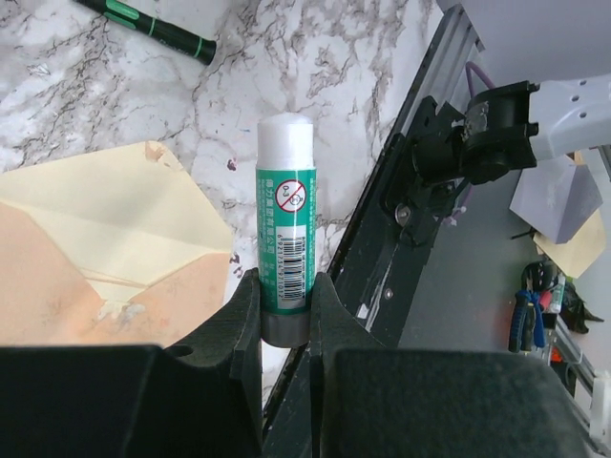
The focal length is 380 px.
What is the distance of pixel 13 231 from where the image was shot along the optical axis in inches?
8.63

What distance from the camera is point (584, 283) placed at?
2127 millimetres

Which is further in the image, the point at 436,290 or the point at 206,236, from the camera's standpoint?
the point at 436,290

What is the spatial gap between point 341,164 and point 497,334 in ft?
1.354

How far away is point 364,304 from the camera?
16.09 inches

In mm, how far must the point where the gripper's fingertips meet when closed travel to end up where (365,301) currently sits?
275

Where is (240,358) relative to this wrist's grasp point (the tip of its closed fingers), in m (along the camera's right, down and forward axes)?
(-0.006, 0.005, -0.078)

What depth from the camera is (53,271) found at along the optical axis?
230mm

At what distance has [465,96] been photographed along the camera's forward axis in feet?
1.951

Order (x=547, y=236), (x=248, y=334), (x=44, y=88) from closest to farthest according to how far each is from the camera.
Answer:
(x=248, y=334)
(x=44, y=88)
(x=547, y=236)

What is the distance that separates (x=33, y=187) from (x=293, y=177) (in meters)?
0.200

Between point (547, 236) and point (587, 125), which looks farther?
point (547, 236)

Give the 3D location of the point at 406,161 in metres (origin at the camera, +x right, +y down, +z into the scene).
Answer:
(0.121, -0.089, 0.464)

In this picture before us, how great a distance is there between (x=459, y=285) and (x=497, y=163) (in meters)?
0.217

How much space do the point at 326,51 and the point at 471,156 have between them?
0.636ft

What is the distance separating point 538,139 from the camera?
1.153 feet

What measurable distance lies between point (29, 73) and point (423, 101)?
1.442 feet

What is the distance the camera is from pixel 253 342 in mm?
86

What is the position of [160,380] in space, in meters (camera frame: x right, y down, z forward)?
(-0.016, 0.016, 0.041)

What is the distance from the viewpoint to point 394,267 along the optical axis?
445mm

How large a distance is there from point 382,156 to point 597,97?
0.209 m

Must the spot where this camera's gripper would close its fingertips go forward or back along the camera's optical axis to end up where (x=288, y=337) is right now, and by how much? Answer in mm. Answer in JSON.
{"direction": "back", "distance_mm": 25}

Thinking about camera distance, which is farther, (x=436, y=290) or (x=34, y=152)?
(x=436, y=290)

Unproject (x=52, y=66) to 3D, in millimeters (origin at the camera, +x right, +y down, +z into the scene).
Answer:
(-165, -108, 238)

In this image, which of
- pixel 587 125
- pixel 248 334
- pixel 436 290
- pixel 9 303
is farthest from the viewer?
pixel 436 290

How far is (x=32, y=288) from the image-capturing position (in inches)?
8.76

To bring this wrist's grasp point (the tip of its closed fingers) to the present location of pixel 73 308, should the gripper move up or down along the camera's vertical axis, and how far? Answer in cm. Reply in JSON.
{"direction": "down", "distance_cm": 2.9}
